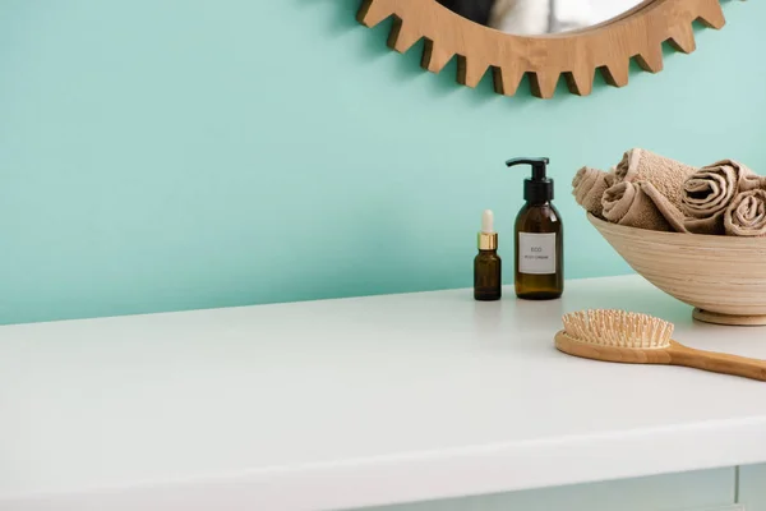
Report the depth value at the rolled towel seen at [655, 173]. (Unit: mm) 1637 mm.
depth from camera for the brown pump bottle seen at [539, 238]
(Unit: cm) 172.6 cm.
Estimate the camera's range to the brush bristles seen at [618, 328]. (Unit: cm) 149.0 cm.
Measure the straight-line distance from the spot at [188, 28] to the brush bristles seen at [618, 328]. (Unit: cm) 60.2 cm.
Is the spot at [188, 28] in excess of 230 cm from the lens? No.
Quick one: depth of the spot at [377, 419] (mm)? 1325 mm.
